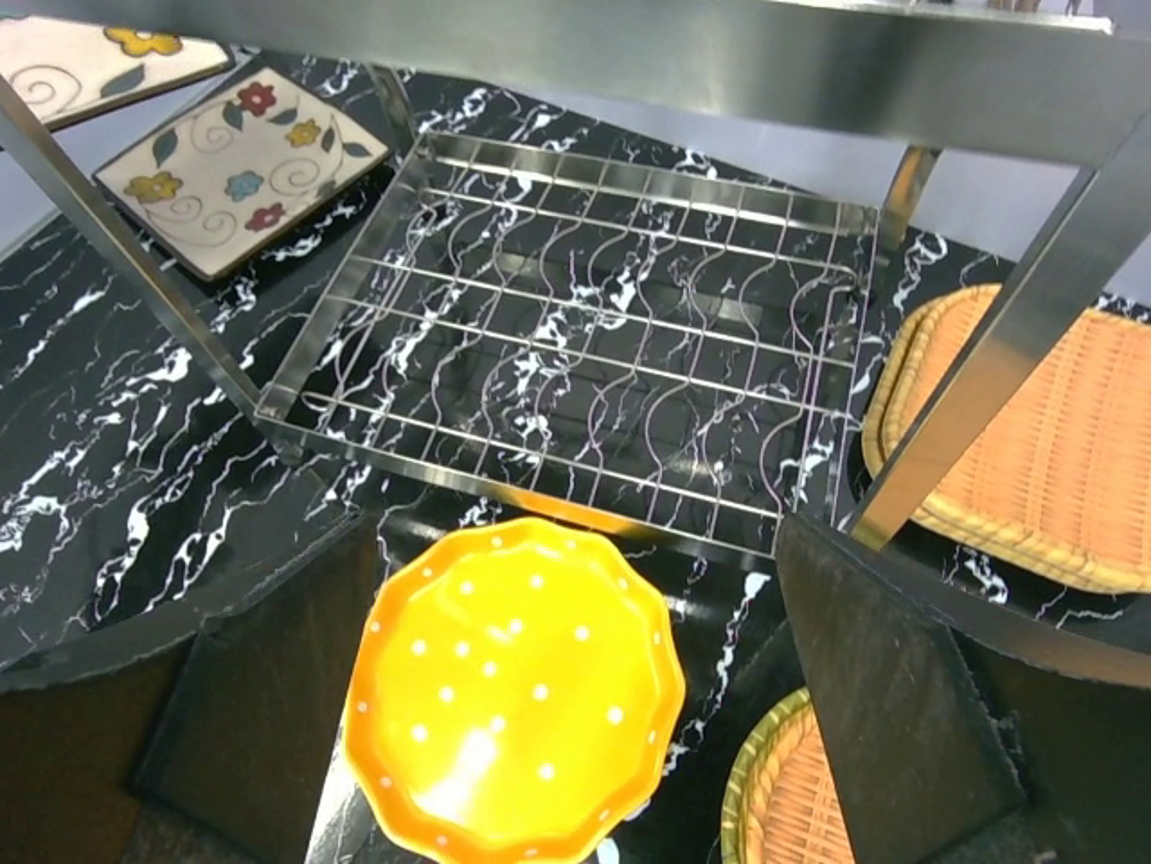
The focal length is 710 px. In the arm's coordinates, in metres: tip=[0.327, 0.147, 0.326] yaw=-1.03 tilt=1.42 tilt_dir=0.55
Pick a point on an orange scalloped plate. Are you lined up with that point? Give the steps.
Orange scalloped plate: at (517, 692)
Going straight down, the gripper lands at: (610, 737)
Gap right in the picture ≈ -0.055 m
Gap up in the picture ≈ 0.026 m
Picture right, in the arm's axes = (cos(yaw), sin(yaw)) = (cos(-1.03), sin(-1.03)) = (0.515, -0.857)
Picture up, in the arm's axes = (-sin(yaw), cos(yaw)) = (0.857, 0.515)
Move = gap right × picture right + gap up × picture up = -0.055 × (0.515, -0.857) + 0.026 × (0.857, 0.515) = (-0.006, 0.061) m
New position = tip + move = (0.327, 0.147) + (-0.006, 0.061) = (0.321, 0.208) m
Distance to move = √((-0.006)² + 0.061²) = 0.061 m
Lined up (within 0.02 m)? 0.061 ≥ 0.02, so no
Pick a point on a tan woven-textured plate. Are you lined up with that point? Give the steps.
Tan woven-textured plate: at (1049, 494)
Going straight down, the gripper lands at: (610, 737)
Gap right in the picture ≈ 0.280 m
Gap up in the picture ≈ 0.138 m
Picture right, in the arm's axes = (cos(yaw), sin(yaw)) = (cos(-1.03), sin(-1.03)) = (0.515, -0.857)
Picture up, in the arm's axes = (-sin(yaw), cos(yaw)) = (0.857, 0.515)
Move = gap right × picture right + gap up × picture up = 0.280 × (0.515, -0.857) + 0.138 × (0.857, 0.515) = (0.262, -0.169) m
New position = tip + move = (0.327, 0.147) + (0.262, -0.169) = (0.589, -0.022) m
Distance to move = √(0.262² + (-0.169)²) = 0.312 m
Lined up (within 0.02 m)? 0.312 ≥ 0.02, so no
